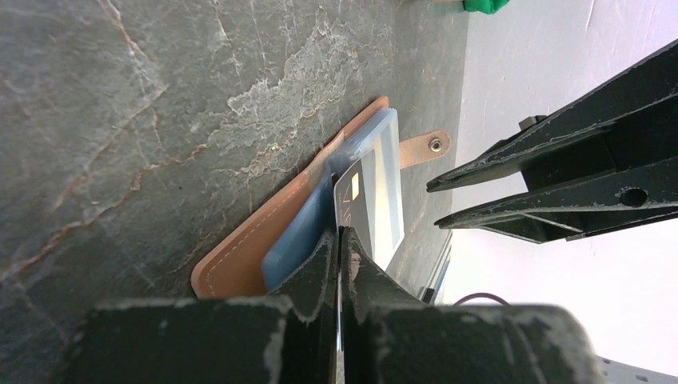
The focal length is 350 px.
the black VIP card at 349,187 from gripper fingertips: 2 cm
